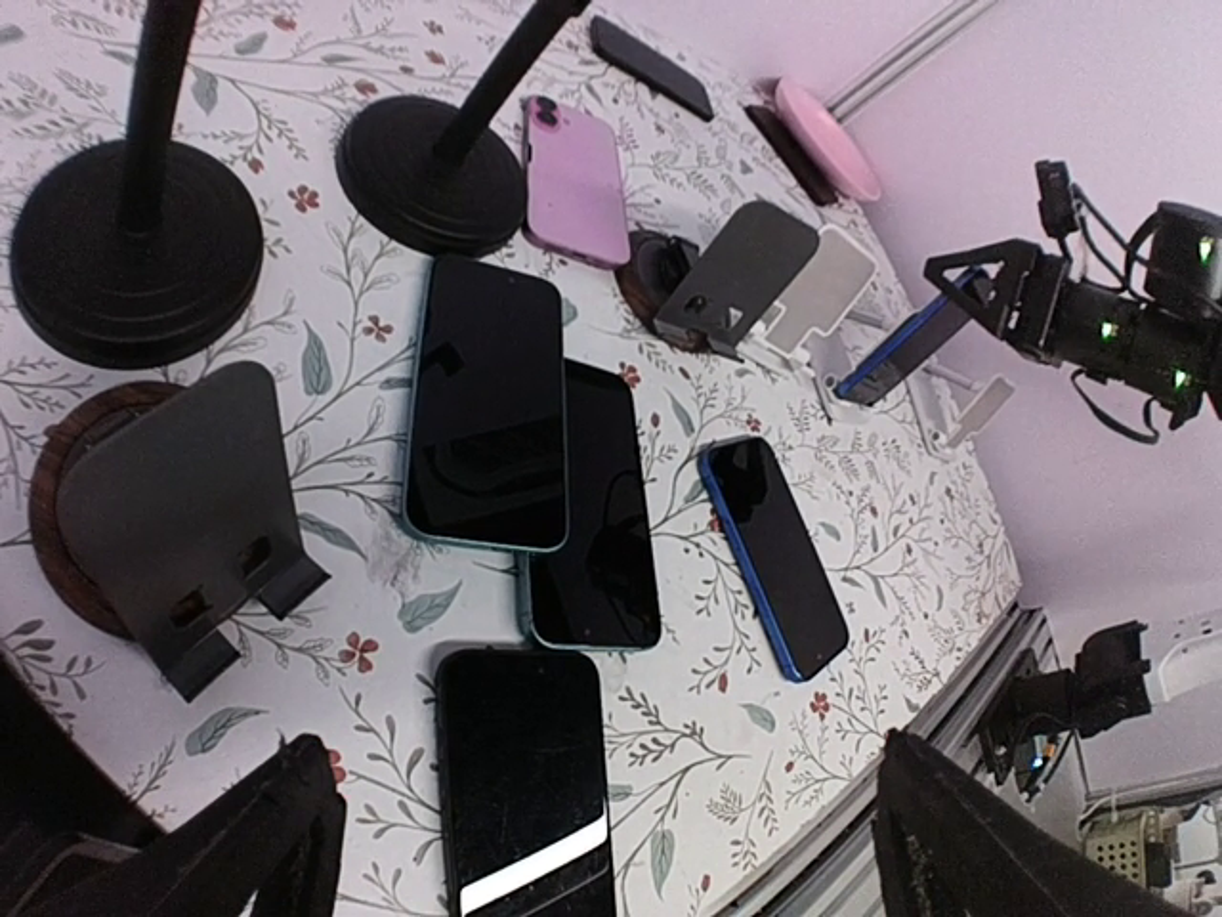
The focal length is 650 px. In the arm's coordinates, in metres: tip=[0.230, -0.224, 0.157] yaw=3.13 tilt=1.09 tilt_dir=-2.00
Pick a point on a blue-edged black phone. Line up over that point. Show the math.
Blue-edged black phone: at (753, 497)
Going straight down, the gripper lands at: (344, 760)
Error right in the picture: about 0.214 m
Error up in the picture: about 0.157 m
Picture right, in the arm's axes = (cos(yaw), sin(yaw)) = (cos(3.13), sin(3.13)) = (-1.000, 0.012)
Picture up, in the arm's axes = (-sin(yaw), cos(yaw)) = (-0.012, -1.000)
Move = error right * picture right + error up * picture up = 0.214 * (-1.000, 0.012) + 0.157 * (-0.012, -1.000) = (-0.216, -0.154) m
Target = tip + move = (0.230, -0.224) + (-0.216, -0.154) = (0.014, -0.378) m
Length of the move = sqrt((-0.216)^2 + (-0.154)^2) = 0.265 m
Lined up to begin with (within 0.02 m)? 0.265 >= 0.02, so no
